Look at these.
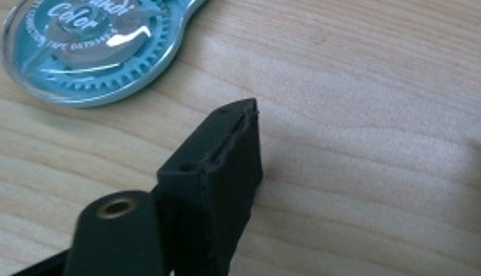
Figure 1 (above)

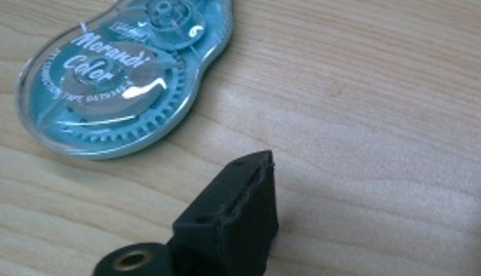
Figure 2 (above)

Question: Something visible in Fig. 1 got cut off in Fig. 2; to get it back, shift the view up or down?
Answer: Down.

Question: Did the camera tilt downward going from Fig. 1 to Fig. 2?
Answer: No.

